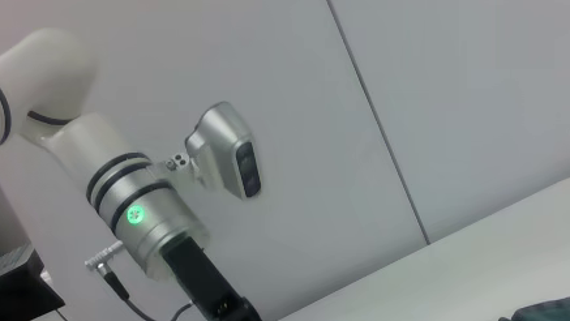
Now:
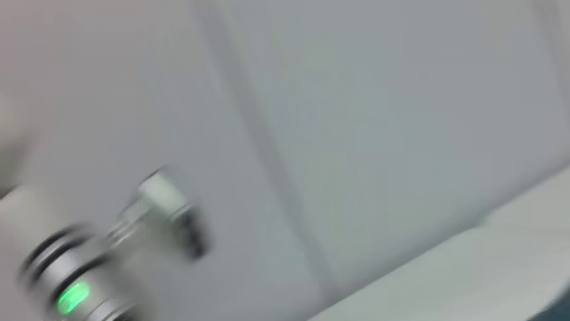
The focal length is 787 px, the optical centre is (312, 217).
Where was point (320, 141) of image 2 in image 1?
[422, 78]
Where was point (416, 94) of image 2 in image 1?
[527, 32]
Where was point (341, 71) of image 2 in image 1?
[449, 4]
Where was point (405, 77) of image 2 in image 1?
[516, 13]
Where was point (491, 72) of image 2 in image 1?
out of view
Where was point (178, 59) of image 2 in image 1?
out of view
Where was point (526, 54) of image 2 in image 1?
out of view
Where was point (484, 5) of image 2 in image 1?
out of view
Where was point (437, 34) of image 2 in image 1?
out of view
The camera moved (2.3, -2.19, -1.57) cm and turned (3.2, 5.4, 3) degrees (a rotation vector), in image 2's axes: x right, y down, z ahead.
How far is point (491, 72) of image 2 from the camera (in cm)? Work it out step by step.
In image 1: out of view, so can't triangulate
Depth by eye ≈ 98.3 cm
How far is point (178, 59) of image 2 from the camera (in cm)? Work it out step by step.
In image 1: out of view, so can't triangulate
Depth by eye ≈ 85.7 cm
